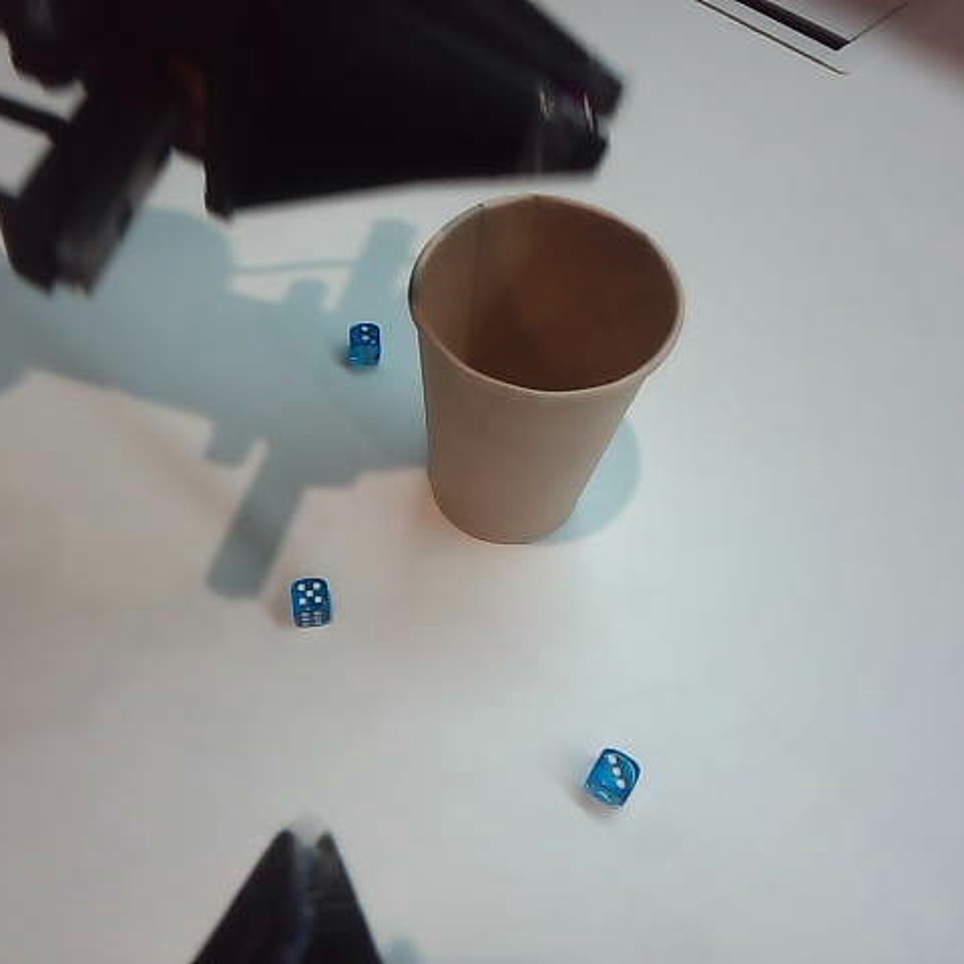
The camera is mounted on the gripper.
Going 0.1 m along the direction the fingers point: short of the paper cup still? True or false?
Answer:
true
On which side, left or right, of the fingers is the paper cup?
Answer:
right
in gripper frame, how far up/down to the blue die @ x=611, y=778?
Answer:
0.124 m down
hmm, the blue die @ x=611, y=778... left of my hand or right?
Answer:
right
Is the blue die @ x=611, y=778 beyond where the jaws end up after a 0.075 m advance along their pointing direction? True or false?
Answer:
true
